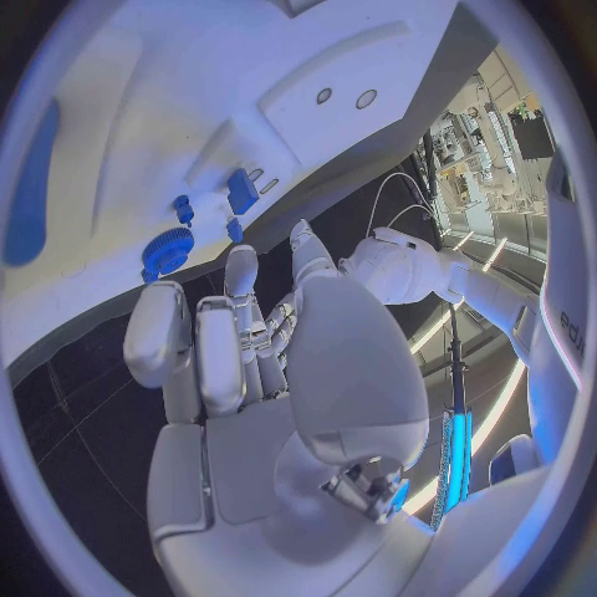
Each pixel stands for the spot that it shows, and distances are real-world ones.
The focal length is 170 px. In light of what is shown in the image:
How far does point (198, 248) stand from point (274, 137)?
0.180 m

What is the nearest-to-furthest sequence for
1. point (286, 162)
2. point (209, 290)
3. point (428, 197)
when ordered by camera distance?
point (286, 162), point (428, 197), point (209, 290)

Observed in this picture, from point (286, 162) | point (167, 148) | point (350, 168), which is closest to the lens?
point (167, 148)

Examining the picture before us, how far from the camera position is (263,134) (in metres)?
0.102

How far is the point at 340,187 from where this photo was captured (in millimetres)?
390

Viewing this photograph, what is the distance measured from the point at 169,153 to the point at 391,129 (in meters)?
0.287

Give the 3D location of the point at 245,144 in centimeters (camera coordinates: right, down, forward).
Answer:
(-3.5, -8.9, 10.0)

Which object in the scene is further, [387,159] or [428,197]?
[428,197]

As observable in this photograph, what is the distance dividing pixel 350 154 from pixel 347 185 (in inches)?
8.53

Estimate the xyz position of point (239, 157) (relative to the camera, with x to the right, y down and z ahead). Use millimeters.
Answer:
(-41, -86, 107)

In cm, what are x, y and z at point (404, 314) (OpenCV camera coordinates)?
(88.5, 10.3, 115.9)

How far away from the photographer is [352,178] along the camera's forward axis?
36.2 cm

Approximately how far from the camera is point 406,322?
1181 mm

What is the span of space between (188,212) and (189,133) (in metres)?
0.058

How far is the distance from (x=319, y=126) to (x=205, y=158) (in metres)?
0.098

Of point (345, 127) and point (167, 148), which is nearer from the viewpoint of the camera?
point (167, 148)

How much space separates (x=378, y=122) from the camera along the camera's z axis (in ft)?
0.492

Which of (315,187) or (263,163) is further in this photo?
(315,187)

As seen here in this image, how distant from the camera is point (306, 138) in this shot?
0.128 m

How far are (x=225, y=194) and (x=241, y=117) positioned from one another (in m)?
0.070

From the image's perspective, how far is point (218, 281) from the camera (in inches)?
31.03

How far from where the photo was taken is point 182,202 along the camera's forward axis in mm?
111

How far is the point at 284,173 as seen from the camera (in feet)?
0.562
